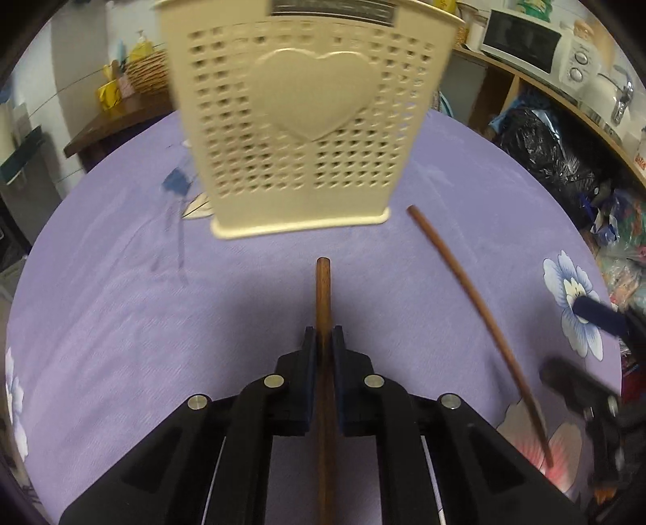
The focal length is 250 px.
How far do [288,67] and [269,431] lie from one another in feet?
0.445

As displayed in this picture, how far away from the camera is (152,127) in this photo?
0.272 meters

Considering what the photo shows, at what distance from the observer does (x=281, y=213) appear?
16.0 cm

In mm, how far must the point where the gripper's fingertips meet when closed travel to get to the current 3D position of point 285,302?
29

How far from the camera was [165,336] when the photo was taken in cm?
11.8

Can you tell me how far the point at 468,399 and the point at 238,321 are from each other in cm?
14.1

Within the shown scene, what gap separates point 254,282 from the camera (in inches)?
5.68

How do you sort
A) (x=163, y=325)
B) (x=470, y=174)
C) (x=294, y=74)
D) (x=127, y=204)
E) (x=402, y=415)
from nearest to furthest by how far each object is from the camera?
(x=402, y=415) < (x=294, y=74) < (x=163, y=325) < (x=127, y=204) < (x=470, y=174)

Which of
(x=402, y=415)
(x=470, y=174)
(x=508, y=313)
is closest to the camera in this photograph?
(x=402, y=415)

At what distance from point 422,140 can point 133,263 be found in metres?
0.345

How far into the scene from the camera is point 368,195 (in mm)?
160

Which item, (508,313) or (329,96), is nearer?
(329,96)

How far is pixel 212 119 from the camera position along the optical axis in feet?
0.305

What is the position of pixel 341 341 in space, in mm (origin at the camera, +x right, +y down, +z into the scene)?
(8, 30, 103)

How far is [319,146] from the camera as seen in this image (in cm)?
12.1

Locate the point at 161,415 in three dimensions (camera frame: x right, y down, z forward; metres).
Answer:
(-0.086, 0.076, 0.093)

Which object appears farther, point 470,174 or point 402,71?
point 470,174

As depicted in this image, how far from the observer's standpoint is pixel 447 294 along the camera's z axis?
15.2cm

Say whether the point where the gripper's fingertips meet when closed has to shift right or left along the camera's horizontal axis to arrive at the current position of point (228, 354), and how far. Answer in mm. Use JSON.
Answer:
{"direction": "left", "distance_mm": 50}

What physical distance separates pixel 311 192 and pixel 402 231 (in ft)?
0.251

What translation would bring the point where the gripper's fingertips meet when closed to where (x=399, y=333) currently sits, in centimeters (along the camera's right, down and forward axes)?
(4.3, 0.1, 0.4)

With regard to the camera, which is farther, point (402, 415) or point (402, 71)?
point (402, 71)

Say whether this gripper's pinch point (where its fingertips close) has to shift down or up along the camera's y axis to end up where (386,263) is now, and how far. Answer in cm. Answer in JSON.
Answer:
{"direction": "up", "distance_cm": 4.0}

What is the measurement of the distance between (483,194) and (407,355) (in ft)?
0.706

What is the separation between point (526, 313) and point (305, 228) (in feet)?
0.618

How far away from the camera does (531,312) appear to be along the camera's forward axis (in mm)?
149

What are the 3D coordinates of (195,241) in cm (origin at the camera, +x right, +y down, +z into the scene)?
(-9.0, -2.1, 15.8)
